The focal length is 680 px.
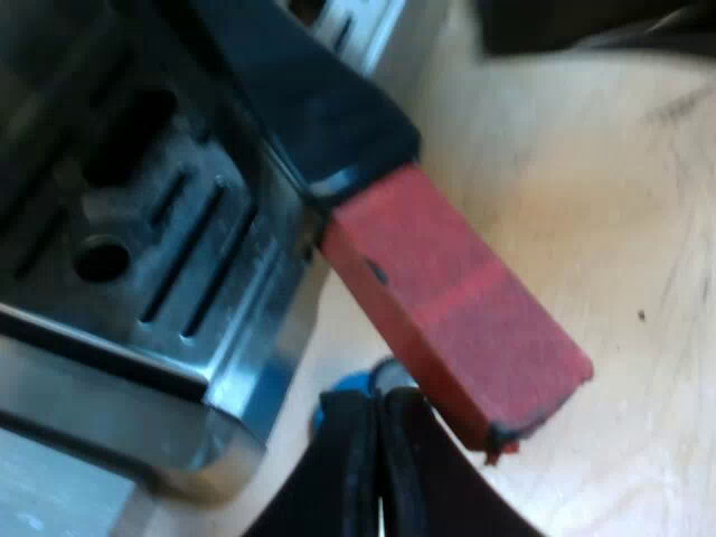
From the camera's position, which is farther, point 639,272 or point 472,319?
point 639,272

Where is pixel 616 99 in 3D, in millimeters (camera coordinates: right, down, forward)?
(142, -106, 389)

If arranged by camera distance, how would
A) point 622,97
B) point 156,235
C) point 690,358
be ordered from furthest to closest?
point 622,97 > point 690,358 > point 156,235

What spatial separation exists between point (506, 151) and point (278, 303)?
0.17m

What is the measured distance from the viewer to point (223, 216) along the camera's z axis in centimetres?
25.9

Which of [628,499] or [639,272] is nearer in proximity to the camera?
[628,499]

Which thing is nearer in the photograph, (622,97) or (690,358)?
(690,358)

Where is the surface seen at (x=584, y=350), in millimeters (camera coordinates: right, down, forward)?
(102, 30, 319)

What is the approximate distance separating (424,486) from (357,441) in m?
0.01

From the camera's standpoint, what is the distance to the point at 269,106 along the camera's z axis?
0.418 ft

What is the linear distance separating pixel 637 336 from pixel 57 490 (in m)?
0.26

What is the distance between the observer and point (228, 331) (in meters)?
0.24

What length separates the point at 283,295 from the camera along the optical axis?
0.828ft

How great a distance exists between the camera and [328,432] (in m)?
0.10

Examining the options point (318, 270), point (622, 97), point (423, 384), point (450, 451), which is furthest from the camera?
point (622, 97)

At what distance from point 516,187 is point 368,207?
0.820 ft

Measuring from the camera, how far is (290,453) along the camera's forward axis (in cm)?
28.2

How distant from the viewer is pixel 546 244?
34.1 cm

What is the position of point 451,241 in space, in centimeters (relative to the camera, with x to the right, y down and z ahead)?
(1.5, -0.8, 11.7)

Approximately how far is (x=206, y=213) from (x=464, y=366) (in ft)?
0.58

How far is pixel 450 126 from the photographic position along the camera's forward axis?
365mm

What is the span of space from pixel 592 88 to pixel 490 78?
0.195ft

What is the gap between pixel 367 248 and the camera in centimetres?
11.4
